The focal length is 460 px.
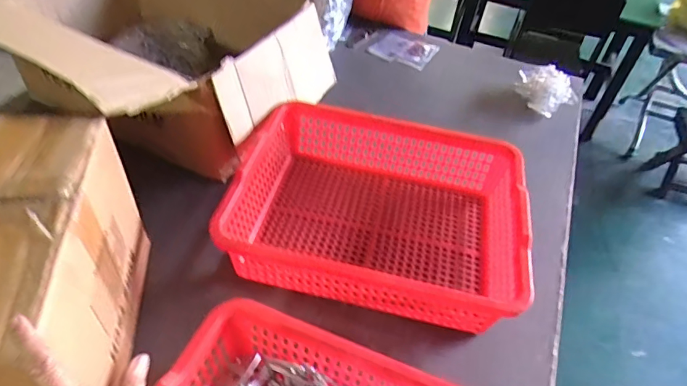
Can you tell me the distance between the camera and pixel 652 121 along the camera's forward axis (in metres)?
2.323

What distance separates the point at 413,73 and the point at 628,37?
1.523m

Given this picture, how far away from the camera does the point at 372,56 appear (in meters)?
1.296

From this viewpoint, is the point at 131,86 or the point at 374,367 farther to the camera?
the point at 131,86

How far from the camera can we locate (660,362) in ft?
5.155

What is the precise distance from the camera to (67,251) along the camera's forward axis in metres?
0.472

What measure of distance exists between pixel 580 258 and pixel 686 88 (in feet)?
4.130

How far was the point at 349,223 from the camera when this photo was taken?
873mm

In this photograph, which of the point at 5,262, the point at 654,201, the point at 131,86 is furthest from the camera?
the point at 654,201

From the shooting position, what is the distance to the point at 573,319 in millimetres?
1638

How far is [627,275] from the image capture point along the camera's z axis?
5.805ft

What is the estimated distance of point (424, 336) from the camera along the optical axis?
29.18 inches

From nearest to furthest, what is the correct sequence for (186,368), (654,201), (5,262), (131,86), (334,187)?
(5,262) < (186,368) < (131,86) < (334,187) < (654,201)

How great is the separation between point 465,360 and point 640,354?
3.992 ft

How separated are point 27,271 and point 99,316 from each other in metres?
0.133

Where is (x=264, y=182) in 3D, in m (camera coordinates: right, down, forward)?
(-0.149, -0.019, 0.868)

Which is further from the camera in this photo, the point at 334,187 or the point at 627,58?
the point at 627,58

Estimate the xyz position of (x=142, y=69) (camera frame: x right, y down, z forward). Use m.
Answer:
(-0.306, -0.189, 0.706)

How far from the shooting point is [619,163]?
7.899ft

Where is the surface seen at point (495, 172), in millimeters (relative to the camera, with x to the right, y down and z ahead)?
(303, -40, 923)

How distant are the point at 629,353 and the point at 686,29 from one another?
1.301 meters

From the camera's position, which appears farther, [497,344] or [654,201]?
[654,201]

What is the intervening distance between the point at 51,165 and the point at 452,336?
0.606m
